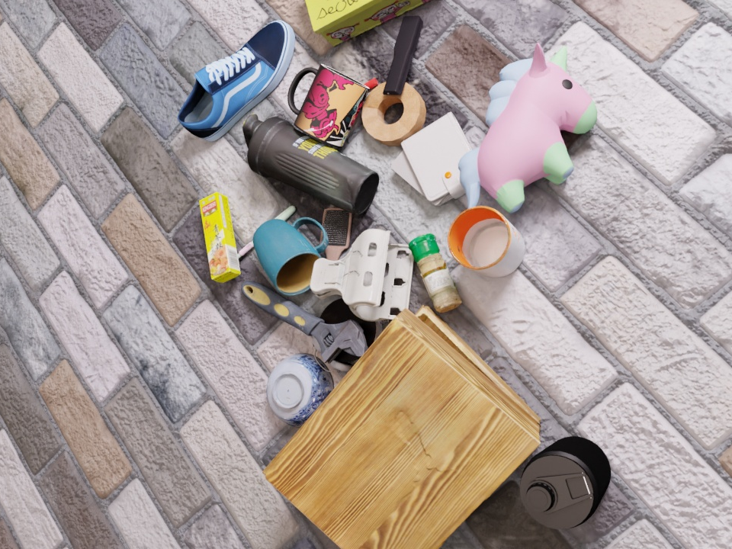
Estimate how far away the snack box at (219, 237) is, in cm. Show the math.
Opposite edges: (213, 193), (226, 281)
Physical size parallel to the image plane ≈ 14.7 cm
Apparent size = √((226 - 213)² + (281 - 193)²) = 89 px
Focal length ≈ 700 px
Distance = focal length × physical size / apparent size = 700 × 14.7 / 89 = 115.6 cm
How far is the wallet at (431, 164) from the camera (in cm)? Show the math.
Opposite edges: (393, 170), (461, 127)
Physical size parallel to the image plane ≈ 11.7 cm
Apparent size = √((461 - 393)² + (170 - 127)²) = 80 px
Distance = focal length × physical size / apparent size = 700 × 11.7 / 80 = 102.4 cm
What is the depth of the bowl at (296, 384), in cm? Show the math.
Opposite edges: (320, 359), (274, 413)
Physical size parallel to the image plane ≈ 10.7 cm
Apparent size = √((320 - 274)² + (413 - 359)²) = 71 px
Distance = focal length × physical size / apparent size = 700 × 10.7 / 71 = 105.5 cm
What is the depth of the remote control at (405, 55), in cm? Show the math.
Opposite edges: (413, 15), (392, 95)
Physical size parallel to the image plane ≈ 12.4 cm
Apparent size = √((413 - 392)² + (95 - 15)²) = 83 px
Distance = focal length × physical size / apparent size = 700 × 12.4 / 83 = 104.6 cm
